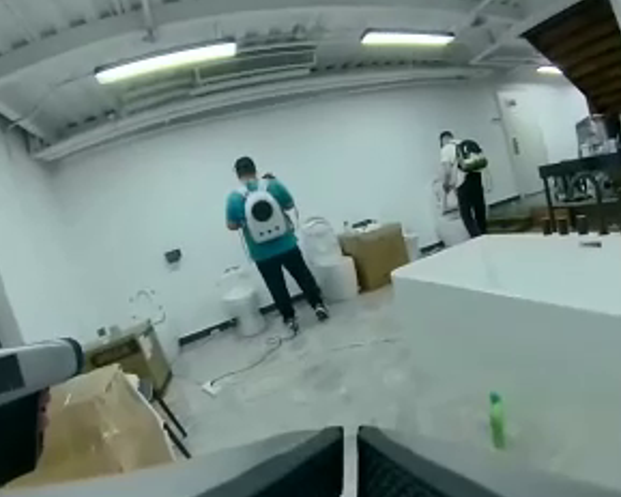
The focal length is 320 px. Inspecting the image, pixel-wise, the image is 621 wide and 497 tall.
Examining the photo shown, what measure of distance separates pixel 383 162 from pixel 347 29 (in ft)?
6.060

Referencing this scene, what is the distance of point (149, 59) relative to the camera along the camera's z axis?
7.775 feet

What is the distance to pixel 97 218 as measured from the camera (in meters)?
3.502

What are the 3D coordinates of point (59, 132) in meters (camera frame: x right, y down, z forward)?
(-3.058, -1.419, 3.391)

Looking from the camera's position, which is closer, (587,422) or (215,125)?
(587,422)

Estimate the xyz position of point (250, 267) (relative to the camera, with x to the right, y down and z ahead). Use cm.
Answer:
(-73.8, 23.3, 395.6)

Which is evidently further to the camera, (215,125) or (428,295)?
(215,125)

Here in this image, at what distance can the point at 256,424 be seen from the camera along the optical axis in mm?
1631

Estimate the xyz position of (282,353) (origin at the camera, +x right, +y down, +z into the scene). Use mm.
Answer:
(-236, 850, 2547)

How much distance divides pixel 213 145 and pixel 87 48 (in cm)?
190.8

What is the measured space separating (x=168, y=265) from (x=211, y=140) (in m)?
1.578

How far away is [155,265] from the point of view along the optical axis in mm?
3668

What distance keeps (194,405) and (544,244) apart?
2.369m

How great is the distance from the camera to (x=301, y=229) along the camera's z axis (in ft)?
12.888

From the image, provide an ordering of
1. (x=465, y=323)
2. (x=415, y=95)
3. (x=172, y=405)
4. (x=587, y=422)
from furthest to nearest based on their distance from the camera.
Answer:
(x=415, y=95)
(x=172, y=405)
(x=465, y=323)
(x=587, y=422)

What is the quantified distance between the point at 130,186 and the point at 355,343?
123.04 inches

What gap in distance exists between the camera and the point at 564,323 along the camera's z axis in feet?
2.286

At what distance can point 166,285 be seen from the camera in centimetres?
369.7

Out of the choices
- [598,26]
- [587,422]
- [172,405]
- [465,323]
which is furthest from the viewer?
[598,26]

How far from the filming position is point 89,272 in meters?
3.460

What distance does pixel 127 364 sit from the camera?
2.283 m

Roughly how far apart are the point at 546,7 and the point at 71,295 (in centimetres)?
625.7

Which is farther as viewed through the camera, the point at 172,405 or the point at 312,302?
the point at 312,302
